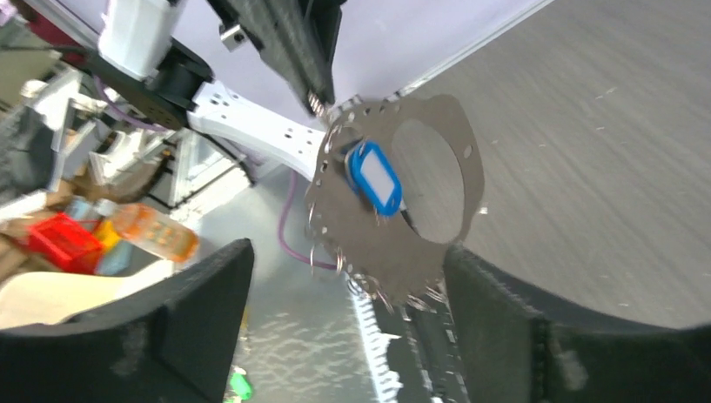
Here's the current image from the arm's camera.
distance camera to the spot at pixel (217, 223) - 852 mm
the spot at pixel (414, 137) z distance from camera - 671 mm
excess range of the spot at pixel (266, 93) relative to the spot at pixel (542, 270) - 316 mm
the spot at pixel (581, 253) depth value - 437 mm
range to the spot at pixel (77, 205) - 2970 mm
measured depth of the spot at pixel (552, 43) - 620 mm
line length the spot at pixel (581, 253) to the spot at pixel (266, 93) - 620 mm
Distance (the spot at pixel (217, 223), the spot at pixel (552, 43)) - 747 mm
